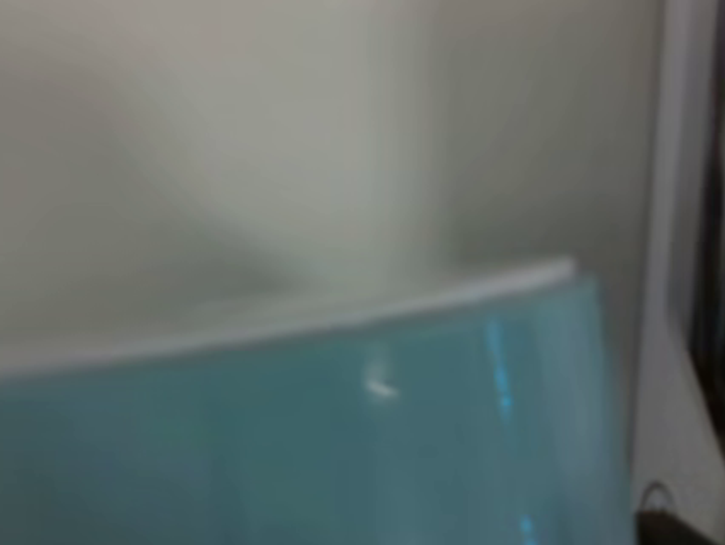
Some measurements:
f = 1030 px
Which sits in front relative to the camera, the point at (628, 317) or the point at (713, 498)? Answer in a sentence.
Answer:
In this photo, of the point at (628, 317) and the point at (713, 498), the one closer to the camera is the point at (713, 498).
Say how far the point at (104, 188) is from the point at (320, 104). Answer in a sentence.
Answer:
The 3D distance between the point at (104, 188) and the point at (320, 104) comes to 4.6 cm.
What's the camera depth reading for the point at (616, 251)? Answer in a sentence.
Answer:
In this image, the depth of the point at (616, 251) is roughly 20.8 cm.
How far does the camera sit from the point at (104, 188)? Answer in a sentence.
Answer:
Seen from the camera, the point at (104, 188) lies at a depth of 20.5 cm.
